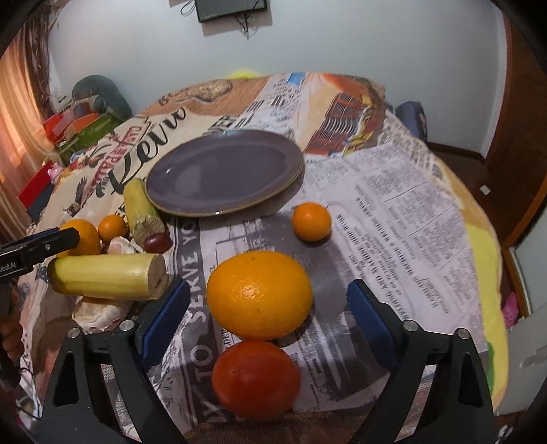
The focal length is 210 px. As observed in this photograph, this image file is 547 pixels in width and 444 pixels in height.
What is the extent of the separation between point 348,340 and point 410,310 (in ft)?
0.171

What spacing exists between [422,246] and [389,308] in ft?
0.389

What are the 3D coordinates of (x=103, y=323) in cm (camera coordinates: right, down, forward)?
(-12.7, 7.5, 11.4)

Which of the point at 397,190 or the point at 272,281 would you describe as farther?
the point at 397,190

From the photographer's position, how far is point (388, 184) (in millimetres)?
209

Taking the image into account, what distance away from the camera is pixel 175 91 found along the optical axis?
0.488m

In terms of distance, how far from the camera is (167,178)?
0.799 ft

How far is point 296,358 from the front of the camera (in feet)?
0.382

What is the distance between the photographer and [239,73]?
1.054m

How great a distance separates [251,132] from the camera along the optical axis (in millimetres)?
302

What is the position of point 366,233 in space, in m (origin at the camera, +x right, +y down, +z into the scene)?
(0.089, 0.006, 0.175)

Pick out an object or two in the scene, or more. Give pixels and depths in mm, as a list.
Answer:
- dark grape (157,242): 181 mm
- small mandarin (312,221): 168 mm
- red-orange fruit (256,377): 83 mm
- empty purple plate (222,171): 258 mm

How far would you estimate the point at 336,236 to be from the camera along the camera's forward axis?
17.8cm

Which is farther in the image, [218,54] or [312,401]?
[218,54]

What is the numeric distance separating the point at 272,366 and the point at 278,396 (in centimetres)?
1.6

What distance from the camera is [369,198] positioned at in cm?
19.9

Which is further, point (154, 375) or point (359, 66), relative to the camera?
point (359, 66)

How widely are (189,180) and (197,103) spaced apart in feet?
1.059
